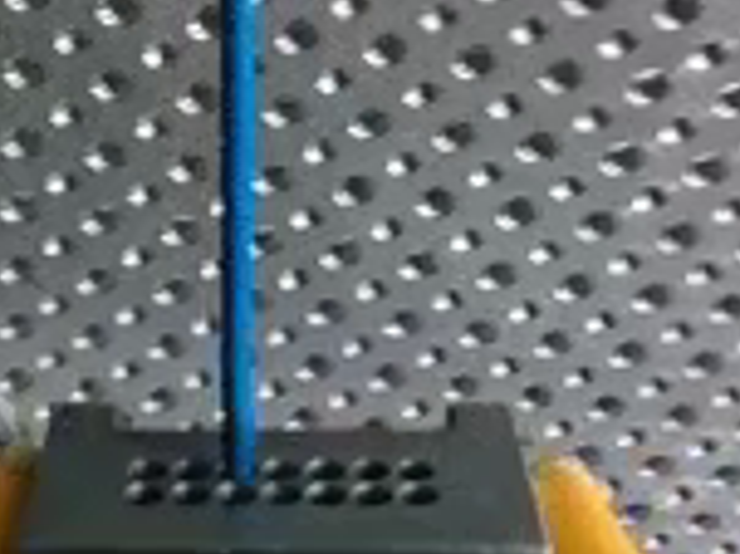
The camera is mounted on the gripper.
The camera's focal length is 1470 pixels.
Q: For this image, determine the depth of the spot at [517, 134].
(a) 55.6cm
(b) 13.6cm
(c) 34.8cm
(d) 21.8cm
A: c
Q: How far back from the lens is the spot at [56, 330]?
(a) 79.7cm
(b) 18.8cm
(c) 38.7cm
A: c
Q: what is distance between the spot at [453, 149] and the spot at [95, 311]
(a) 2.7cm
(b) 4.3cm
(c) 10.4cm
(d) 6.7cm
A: c
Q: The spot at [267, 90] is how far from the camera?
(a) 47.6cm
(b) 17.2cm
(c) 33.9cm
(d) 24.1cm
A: c
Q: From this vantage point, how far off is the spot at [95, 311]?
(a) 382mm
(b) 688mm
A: a
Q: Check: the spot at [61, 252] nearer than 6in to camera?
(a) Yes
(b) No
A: b
